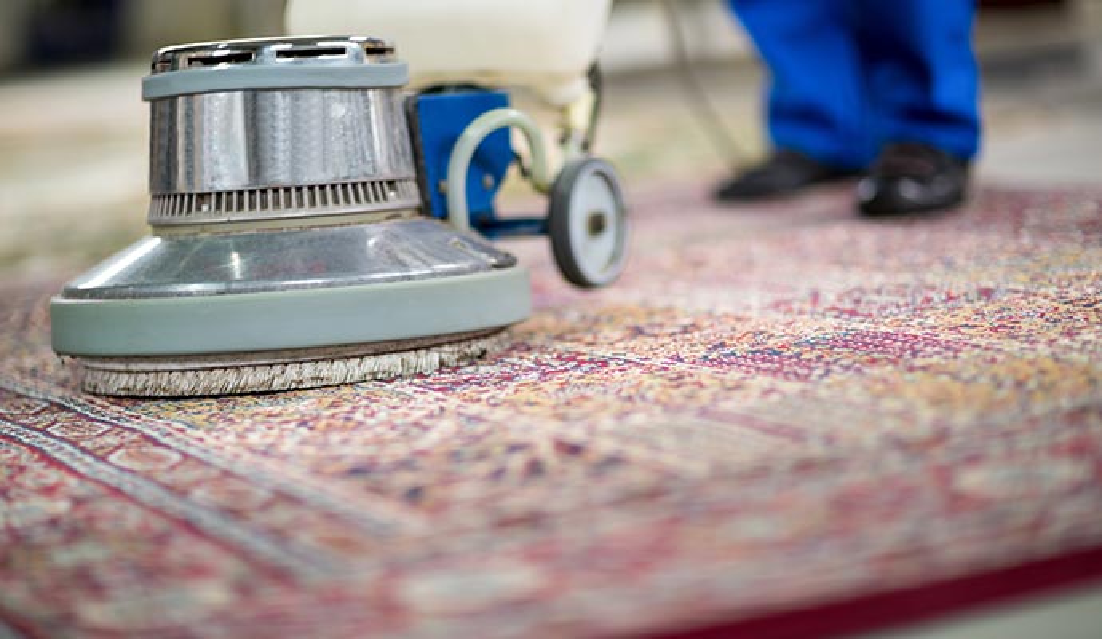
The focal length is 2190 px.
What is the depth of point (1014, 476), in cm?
152.4
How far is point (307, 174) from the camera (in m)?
1.974
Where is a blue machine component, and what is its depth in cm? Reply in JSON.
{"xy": [443, 138], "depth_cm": 214.3}
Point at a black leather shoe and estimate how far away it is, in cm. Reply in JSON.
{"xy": [778, 178], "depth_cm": 329.8}
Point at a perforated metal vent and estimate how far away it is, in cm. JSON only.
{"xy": [283, 202], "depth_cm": 197.6}
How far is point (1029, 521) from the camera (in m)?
1.461
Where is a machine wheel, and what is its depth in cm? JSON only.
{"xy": [588, 222], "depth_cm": 219.7}
